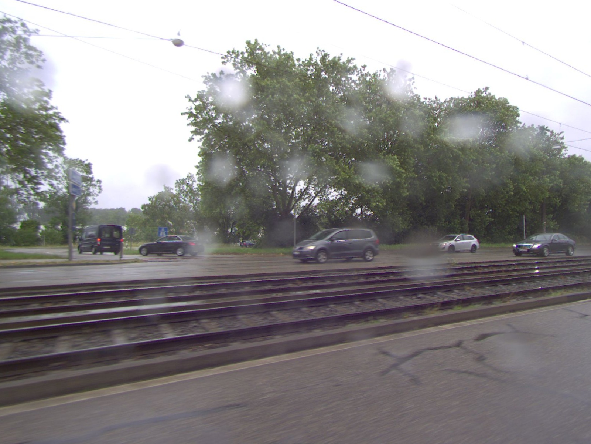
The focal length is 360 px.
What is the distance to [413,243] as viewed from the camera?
113 feet

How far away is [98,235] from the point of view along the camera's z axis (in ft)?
96.8

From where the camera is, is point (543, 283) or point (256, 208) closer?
point (543, 283)

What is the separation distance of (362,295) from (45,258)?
638 inches

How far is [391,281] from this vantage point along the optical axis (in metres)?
10.6

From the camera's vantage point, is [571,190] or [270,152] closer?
[270,152]

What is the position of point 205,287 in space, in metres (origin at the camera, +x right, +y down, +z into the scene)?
(-2.31, 1.63, 9.43)

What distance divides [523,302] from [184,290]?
24.5ft

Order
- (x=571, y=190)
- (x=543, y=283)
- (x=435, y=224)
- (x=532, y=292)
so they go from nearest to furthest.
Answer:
(x=532, y=292) → (x=543, y=283) → (x=435, y=224) → (x=571, y=190)

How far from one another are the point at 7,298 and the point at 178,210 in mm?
69386

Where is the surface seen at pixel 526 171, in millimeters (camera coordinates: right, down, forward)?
(29558, -6144, 45886)

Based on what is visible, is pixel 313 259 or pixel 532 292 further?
pixel 313 259

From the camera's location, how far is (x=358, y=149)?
32.7 metres

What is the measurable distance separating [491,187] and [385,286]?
124 feet

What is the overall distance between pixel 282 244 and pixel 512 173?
31875 mm

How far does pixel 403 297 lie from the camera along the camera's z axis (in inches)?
326

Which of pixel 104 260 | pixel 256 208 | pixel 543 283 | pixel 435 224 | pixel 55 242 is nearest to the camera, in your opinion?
pixel 543 283

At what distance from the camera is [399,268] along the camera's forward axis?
1296cm

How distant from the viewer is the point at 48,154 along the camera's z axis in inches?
794

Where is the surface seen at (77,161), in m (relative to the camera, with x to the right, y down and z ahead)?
(-35.45, -9.38, 59.80)

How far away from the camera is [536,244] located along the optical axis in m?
23.5

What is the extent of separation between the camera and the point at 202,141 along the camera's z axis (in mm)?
31318

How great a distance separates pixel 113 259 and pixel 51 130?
22.9 feet
